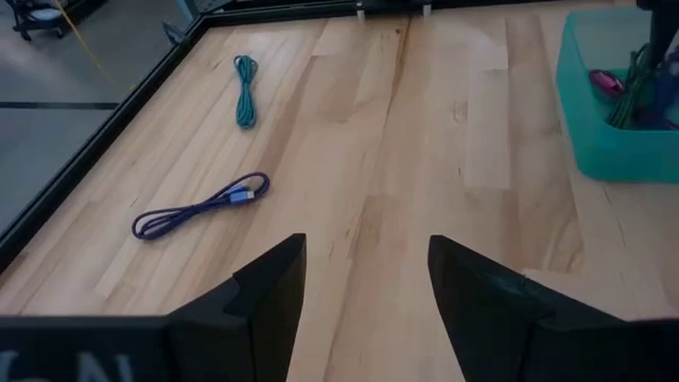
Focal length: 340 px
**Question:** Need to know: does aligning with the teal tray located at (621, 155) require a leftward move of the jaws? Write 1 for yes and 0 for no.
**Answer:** 0

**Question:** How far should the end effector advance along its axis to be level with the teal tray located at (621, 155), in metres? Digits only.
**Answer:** 0.179

